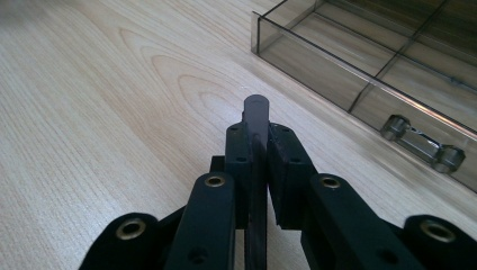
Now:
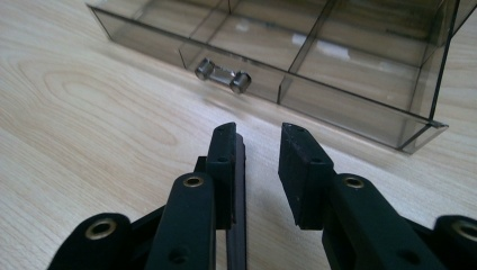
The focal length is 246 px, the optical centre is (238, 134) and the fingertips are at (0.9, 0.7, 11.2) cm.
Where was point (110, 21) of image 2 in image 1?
[268, 34]
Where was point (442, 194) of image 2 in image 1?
out of view
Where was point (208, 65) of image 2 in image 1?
[403, 125]
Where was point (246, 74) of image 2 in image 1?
[460, 152]
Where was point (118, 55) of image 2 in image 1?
[263, 73]
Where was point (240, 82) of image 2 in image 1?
[453, 162]
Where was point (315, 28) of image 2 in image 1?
out of view
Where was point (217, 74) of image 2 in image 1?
[411, 138]
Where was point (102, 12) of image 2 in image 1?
[270, 25]
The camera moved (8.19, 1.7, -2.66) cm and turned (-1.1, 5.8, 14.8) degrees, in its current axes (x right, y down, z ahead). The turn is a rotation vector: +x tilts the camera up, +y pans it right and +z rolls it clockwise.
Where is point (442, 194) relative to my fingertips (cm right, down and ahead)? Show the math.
Same point in image 1: out of view, so can't triangulate
Depth by eye ≈ 12.2 cm
Right of the camera ≈ 10.3 cm
Down from the camera ≈ 3.0 cm
Offset = (right, down, depth) - fingertips = (10.3, 3.0, 12.2) - (0.9, 0.7, 11.2) = (9.4, 2.3, 1.0) cm
Would closing now pinch that exact spot? no
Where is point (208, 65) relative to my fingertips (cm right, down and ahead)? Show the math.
Same point in image 1: (403, 125)
Lens distortion: small
Without the rotation = (403, 125) rotated by (1.1, -5.8, -14.8) degrees = (362, 85)
Disparity in x = 362 - 208 = 154 px
Pixels from centre = 362 - 238 = 124 px
Depth = (focal length * move right - pixels from centre * move ahead) / disparity = (246 * 8.19 - 124 * (-2.66)) / 154 = (2014.74 - (-329.84)) / 154 = 2344.58 / 154 = 15.2 cm
Right of the camera = (x - centre x) * depth / focal length = (208 - 238) * 15.2 / 246 = -1.9 cm
Down from the camera = (y - centre y) * depth / focal length = (65 - 134) * 15.2 / 246 = -4.3 cm
Offset = (right, down, depth) - fingertips = (-1.9, -4.3, 15.2) - (0.9, 0.7, 11.2) = (-2.8, -5.0, 4.0) cm
Would closing now pinch that exact spot? no
